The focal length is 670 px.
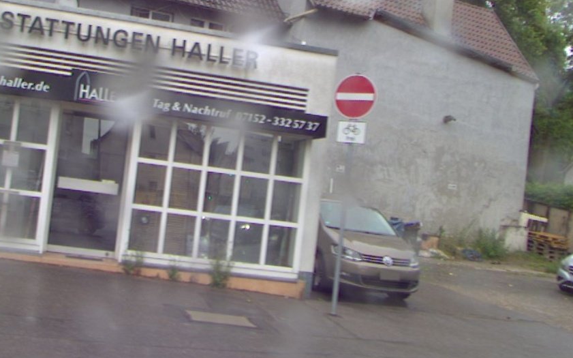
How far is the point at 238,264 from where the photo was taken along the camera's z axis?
400 inches

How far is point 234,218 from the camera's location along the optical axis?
10140mm

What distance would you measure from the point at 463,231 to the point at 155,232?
1580 cm

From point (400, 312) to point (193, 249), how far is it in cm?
353

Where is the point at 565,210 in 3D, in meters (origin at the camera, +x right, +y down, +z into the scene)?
(9.88, 1.08, 26.04)

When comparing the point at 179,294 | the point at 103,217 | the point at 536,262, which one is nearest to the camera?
the point at 179,294

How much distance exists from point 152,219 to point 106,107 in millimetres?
1978

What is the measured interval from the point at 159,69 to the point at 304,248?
3.60 metres

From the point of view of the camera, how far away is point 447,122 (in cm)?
2397

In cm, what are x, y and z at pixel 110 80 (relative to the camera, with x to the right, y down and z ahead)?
(-255, -138, 945)

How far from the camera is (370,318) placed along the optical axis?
32.5 feet

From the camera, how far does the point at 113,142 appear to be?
14.6 meters

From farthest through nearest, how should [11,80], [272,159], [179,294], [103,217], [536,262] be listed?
[536,262] > [103,217] > [272,159] > [179,294] > [11,80]

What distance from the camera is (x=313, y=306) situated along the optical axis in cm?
1001

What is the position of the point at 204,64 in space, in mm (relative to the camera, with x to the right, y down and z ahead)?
(-1286, -1727, 10470)

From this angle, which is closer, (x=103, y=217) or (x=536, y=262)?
(x=103, y=217)

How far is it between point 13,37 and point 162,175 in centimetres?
305

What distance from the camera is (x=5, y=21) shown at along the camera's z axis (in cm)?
936

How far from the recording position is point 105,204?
46.9 feet

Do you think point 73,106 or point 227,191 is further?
point 227,191

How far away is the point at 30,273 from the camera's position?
869 cm

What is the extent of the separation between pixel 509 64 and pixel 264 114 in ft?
55.7
